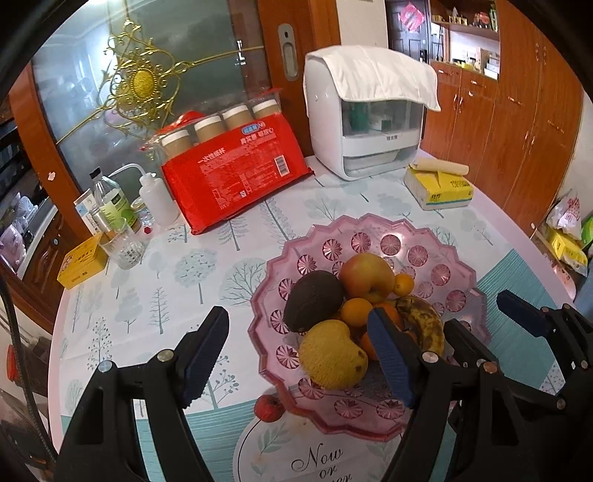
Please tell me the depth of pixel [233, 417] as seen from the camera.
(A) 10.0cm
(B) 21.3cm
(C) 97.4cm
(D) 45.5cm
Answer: B
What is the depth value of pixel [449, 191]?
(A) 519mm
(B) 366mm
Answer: B
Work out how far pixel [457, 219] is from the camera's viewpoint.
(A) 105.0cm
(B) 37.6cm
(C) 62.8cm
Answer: B
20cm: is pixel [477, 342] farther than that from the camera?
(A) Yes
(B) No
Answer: B
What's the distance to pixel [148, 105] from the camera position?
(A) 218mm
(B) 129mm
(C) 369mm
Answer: C
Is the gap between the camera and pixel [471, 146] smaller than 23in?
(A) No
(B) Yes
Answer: A
